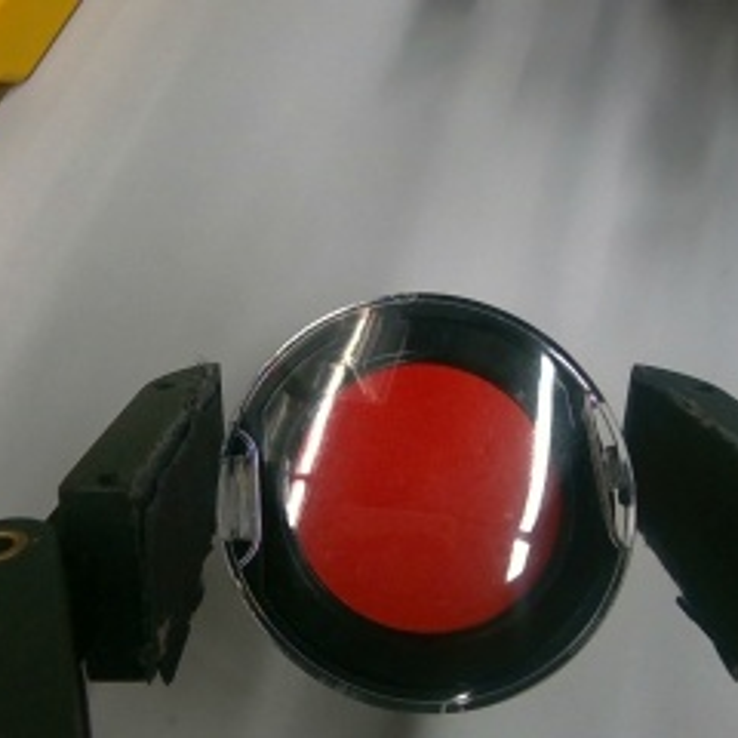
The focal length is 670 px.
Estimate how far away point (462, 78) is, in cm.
21.4
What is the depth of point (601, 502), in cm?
8.4
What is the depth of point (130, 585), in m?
0.067
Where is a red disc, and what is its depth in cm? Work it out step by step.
Location: (425, 499)
Edges: (287, 498), (558, 498)
Apparent size = 558 - 287 = 271 px
Actual size ≈ 3.4 cm
Depth = focal length * actual size / apparent size = 670 * 3.4 / 271 = 8.4 cm
